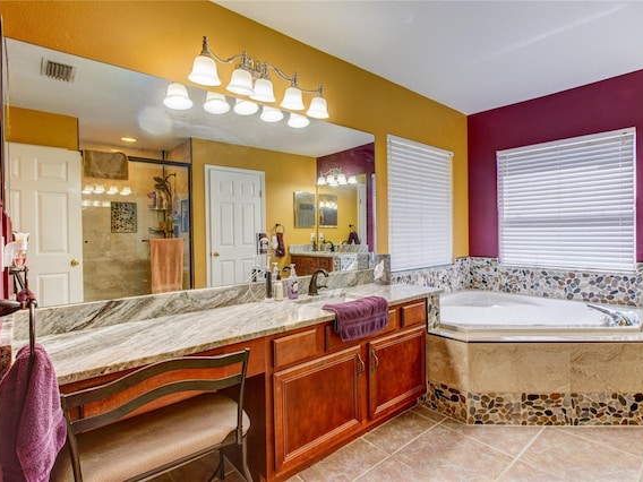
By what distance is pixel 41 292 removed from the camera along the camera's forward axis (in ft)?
5.21

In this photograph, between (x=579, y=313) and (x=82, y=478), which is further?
(x=579, y=313)

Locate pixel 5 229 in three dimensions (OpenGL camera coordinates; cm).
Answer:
(-113, 4, -130)

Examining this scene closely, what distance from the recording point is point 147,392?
125cm

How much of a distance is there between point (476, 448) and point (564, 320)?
5.14 ft

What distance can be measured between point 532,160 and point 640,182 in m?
0.85

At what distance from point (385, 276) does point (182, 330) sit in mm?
1725

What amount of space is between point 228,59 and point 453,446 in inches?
103

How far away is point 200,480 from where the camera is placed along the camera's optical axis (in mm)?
1858

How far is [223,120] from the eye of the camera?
2129mm

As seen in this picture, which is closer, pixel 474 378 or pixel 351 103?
pixel 474 378

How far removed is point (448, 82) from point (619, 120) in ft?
4.76

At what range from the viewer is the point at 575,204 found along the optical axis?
10.5 feet

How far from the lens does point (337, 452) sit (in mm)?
2026

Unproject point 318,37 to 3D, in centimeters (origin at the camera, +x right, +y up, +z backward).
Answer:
(-2, 138, -243)

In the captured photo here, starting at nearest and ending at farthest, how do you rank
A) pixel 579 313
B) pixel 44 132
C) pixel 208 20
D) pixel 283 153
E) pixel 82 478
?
pixel 82 478 → pixel 44 132 → pixel 208 20 → pixel 283 153 → pixel 579 313

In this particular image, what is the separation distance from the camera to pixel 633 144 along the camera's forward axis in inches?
114

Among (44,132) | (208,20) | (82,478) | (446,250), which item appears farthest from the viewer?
(446,250)

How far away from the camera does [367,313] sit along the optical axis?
2034 millimetres

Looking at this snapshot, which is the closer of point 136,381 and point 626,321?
point 136,381

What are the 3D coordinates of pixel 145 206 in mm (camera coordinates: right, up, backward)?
(-890, 175, -1831)

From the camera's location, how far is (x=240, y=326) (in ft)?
5.53

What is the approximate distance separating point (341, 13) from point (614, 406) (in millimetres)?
2948
